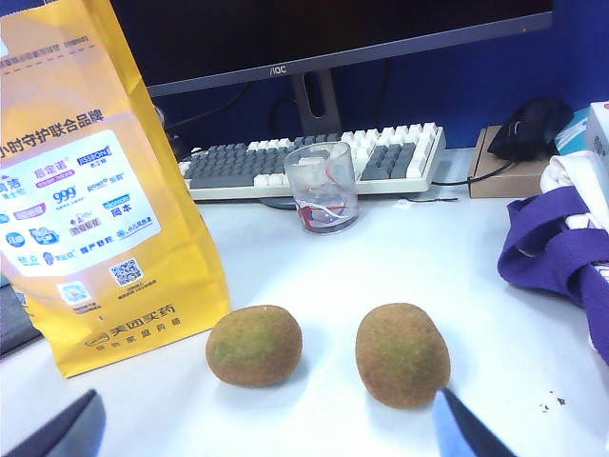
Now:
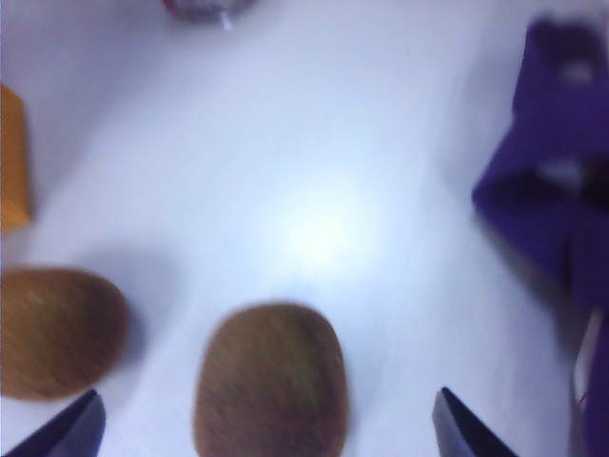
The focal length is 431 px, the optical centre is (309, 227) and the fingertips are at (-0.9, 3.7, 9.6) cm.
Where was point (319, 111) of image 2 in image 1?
[395, 248]
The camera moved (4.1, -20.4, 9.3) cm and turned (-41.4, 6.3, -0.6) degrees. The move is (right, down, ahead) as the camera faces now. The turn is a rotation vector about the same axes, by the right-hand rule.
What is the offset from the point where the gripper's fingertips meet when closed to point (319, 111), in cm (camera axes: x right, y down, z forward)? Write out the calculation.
Same point in image 1: (395, 248)
Lens distortion: small
With the camera's turn undone = (395, 248) rotated by (41.4, -6.3, 0.6) degrees = (363, -113)
Disparity in y = -113 - 111 = -224 px
Pixels from centre = -113 - 227 = -340 px
Depth = (focal length * move down - pixels from centre * move ahead) / disparity = (431 * (-20.4) - (-340) * 9.3) / (-224) = (-8792.4 - (-3162)) / (-224) = -5630.4 / (-224) = 25.1 cm
Right of the camera = (x - centre x) * depth / focal length = (319 - 309) * 25.1 / 431 = 0.6 cm
Down from the camera = (y - centre y) * depth / focal length = (111 - 227) * 25.1 / 431 = -6.8 cm
From the fingertips = (right, down, depth) - fingertips = (0.6, -6.8, 25.1) - (-0.9, 3.7, 9.6) = (1.5, -10.5, 15.5) cm
Between the fingers? no
